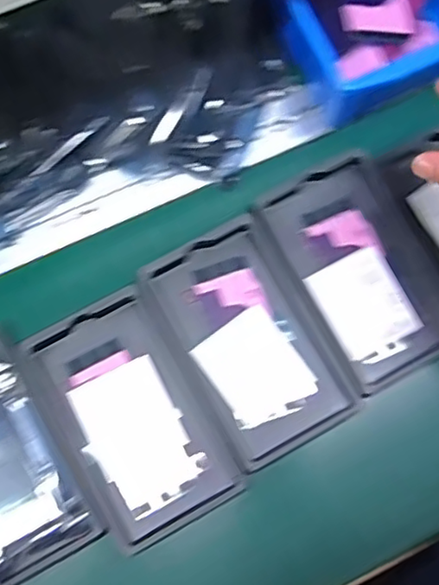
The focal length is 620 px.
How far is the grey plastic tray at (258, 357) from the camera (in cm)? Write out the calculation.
Endpoints: (188, 243), (303, 443)
Real size ~ 16.1 cm
Apparent size = sqrt((303 - 188)**2 + (443 - 243)**2) = 231 px
Depth = focal length * real size / apparent size = 620 * 16.1 / 231 = 43.2 cm
